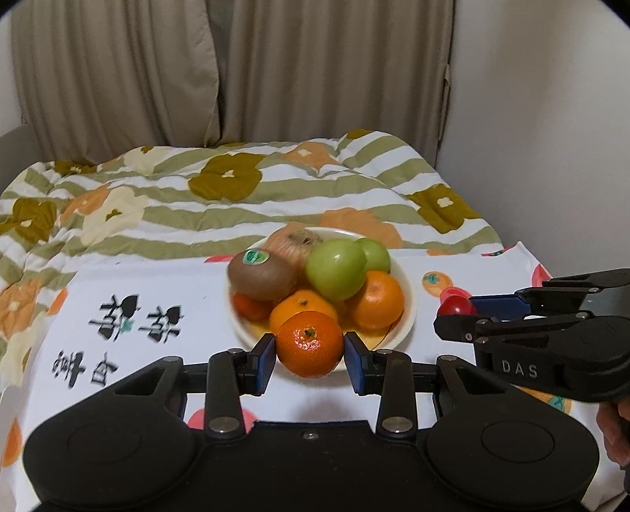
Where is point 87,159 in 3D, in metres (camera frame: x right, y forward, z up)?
(-1.152, 1.110, 0.593)

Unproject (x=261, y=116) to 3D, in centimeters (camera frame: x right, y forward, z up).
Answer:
(-21.7, 116.3, 69.8)

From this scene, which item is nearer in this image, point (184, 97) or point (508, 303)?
point (508, 303)

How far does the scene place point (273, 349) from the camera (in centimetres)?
13.7

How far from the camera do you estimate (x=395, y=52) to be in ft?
3.286

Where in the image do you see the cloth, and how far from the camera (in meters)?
(130, 284), 0.338 meters

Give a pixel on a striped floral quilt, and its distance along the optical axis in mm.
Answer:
(236,189), 856 mm

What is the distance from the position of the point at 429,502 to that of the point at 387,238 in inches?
27.44

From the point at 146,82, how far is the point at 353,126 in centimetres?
99.5

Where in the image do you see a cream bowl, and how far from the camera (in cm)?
[405,315], 28.5 cm

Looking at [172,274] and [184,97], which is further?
[184,97]

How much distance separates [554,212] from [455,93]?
744 mm

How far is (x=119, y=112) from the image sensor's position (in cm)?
98.4

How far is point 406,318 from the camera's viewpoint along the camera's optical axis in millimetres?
277

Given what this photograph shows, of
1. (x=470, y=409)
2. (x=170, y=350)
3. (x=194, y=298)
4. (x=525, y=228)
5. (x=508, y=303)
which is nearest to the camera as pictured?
(x=470, y=409)

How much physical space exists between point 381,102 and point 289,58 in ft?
1.551

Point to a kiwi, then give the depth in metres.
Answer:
(261, 275), 0.253 metres

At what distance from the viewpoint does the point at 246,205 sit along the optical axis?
821mm

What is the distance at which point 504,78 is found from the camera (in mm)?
711

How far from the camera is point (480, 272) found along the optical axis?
0.375 m

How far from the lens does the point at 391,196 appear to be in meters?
0.809

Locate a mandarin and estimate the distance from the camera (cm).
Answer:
(309, 344), 14.0 cm
